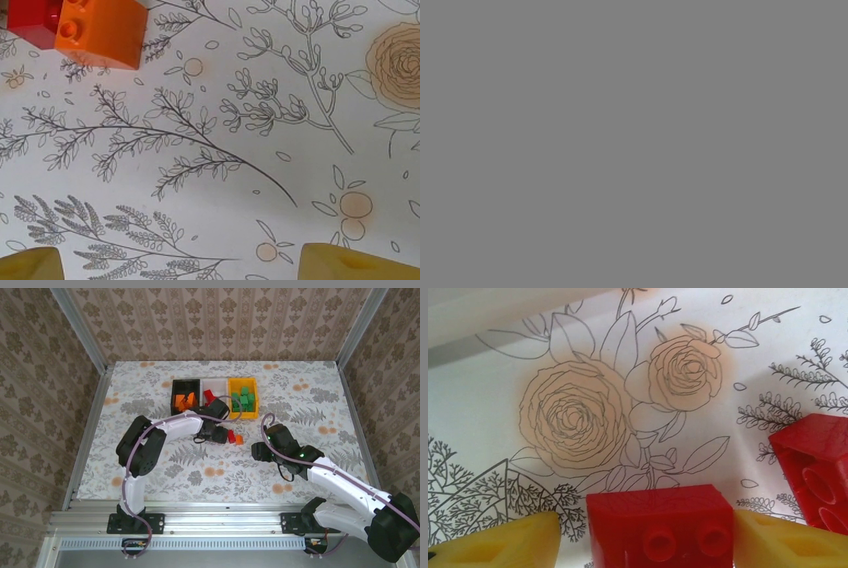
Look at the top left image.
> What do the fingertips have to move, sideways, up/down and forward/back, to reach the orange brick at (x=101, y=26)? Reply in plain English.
To get to the orange brick at (x=101, y=26): 34 mm to the left, 22 mm up and 117 mm forward.
